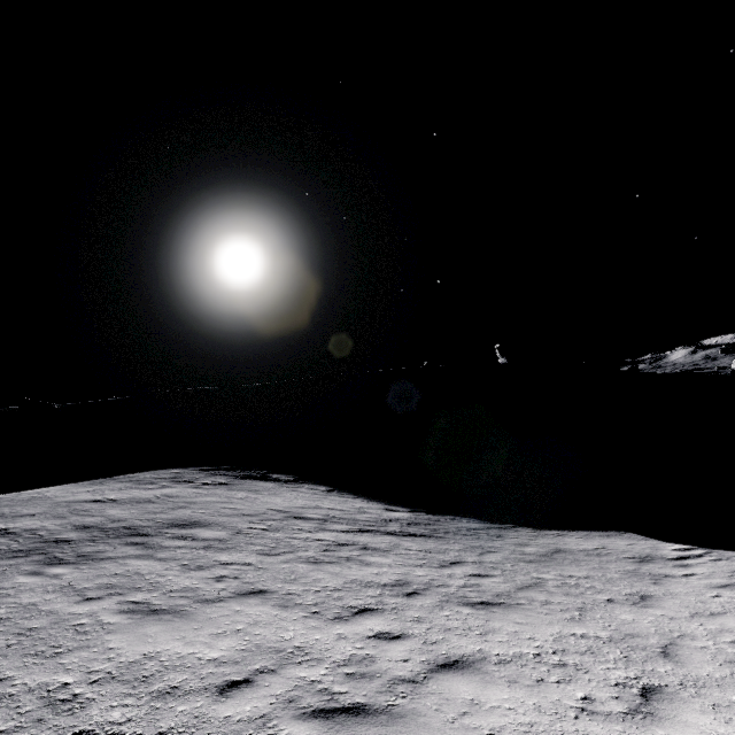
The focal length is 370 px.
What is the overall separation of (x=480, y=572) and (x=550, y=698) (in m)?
5.27

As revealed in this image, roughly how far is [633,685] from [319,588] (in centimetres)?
533

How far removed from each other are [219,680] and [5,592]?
18.2ft

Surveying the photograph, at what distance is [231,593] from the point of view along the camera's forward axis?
23.6 ft

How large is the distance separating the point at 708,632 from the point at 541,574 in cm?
347

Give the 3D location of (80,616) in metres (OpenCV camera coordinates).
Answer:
(-4.59, 3.99, 5.89)

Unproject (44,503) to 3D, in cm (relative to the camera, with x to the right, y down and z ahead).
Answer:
(-1364, 574, 1550)

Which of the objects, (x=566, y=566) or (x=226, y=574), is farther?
(x=566, y=566)

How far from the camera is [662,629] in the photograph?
613 centimetres

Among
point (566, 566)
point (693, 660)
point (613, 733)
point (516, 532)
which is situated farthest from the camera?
point (516, 532)

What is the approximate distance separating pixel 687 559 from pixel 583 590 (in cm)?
508

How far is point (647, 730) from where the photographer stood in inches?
146

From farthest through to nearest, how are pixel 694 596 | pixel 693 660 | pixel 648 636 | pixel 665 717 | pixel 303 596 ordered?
pixel 694 596
pixel 303 596
pixel 648 636
pixel 693 660
pixel 665 717

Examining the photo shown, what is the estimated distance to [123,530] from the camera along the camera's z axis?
38.1 ft

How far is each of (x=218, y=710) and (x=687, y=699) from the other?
5.27m

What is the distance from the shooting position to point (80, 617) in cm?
585

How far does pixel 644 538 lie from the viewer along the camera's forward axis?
43.0 feet

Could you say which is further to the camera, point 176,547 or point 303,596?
point 176,547

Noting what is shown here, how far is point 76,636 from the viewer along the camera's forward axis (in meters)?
5.26

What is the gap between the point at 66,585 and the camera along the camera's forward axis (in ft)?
23.6

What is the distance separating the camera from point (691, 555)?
1090 centimetres

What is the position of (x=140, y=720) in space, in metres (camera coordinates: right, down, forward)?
(-2.27, 3.54, 3.68)

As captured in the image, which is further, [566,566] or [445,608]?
[566,566]
